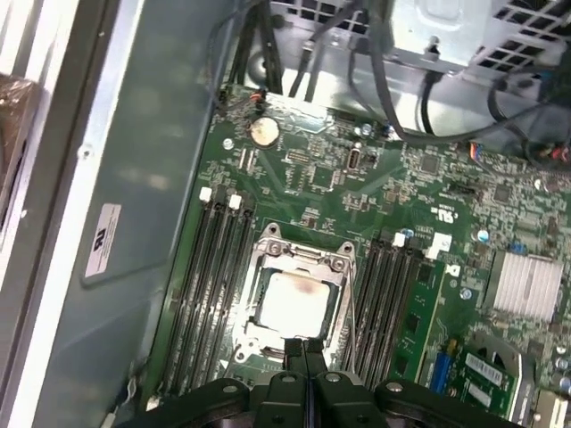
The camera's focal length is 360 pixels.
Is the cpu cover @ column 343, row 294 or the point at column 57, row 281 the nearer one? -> The point at column 57, row 281.
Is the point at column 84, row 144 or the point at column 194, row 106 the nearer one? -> The point at column 84, row 144.
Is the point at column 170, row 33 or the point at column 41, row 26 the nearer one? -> The point at column 170, row 33.
